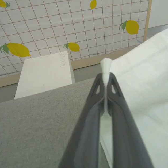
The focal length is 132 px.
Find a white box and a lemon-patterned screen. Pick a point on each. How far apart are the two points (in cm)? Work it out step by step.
White box: at (45, 73), depth ≈ 59.6 cm
Lemon-patterned screen: at (37, 16), depth ≈ 57.3 cm
Difference across the image ≈ 25.1 cm
Depth difference = 59.6 - 57.3 = 2.3 cm
Straight-line distance = √(difference across the image² + depth difference²) = √(25.1² + 2.3²) = 25.2 cm
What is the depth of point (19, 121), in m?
0.186
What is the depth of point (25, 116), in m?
0.192
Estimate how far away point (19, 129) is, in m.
0.176
